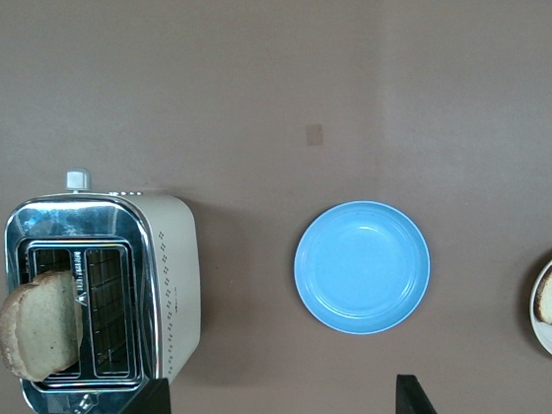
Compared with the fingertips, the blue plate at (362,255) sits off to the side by 3.4 inches to the right.
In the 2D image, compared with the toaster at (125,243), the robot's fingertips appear lower.
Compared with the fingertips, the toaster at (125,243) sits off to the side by 7.0 inches to the left.
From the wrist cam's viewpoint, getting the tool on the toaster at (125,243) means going up.
